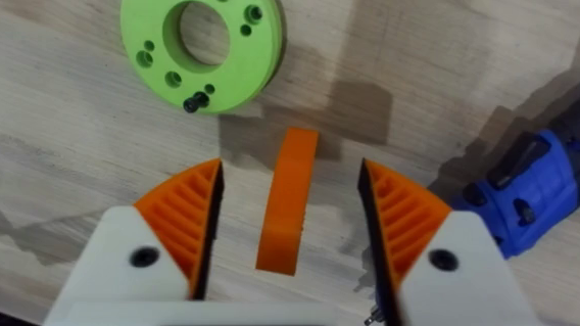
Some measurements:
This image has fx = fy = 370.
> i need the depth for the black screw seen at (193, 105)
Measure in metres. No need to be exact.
around 0.22 m
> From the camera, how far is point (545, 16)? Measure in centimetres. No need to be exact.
around 20 cm
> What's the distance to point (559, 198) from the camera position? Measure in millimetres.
around 203 mm
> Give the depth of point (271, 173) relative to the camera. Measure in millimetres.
around 267 mm
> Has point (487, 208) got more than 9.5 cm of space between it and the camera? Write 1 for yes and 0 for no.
1
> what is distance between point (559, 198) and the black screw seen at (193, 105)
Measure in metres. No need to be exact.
around 0.21 m
